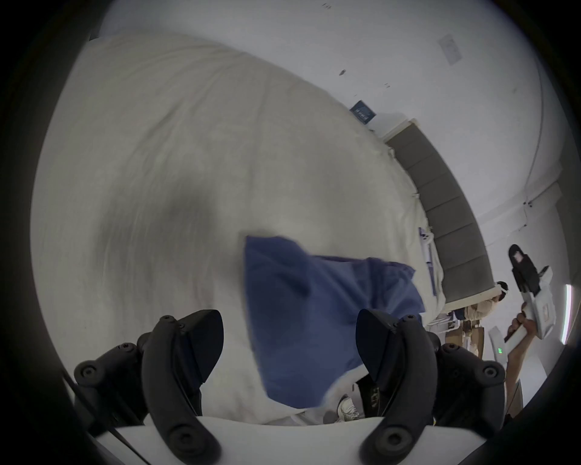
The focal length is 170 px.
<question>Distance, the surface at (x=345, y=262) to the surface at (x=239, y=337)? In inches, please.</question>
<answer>7.1 in or so.</answer>
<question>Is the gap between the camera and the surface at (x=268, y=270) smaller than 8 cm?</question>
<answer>no</answer>
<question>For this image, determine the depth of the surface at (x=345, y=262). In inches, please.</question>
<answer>The depth is 9.8 in.</answer>
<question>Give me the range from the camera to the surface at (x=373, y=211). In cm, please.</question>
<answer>That's 39.4 cm.</answer>
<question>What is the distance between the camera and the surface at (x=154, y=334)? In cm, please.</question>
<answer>Maybe 4.9 cm.</answer>
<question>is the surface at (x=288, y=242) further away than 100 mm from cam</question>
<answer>yes</answer>
